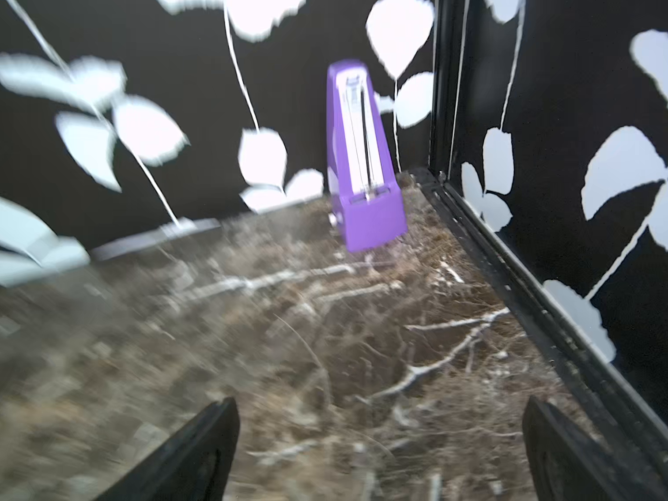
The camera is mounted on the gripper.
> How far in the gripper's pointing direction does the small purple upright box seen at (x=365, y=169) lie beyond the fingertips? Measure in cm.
28 cm
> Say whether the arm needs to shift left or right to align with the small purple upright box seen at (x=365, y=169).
left
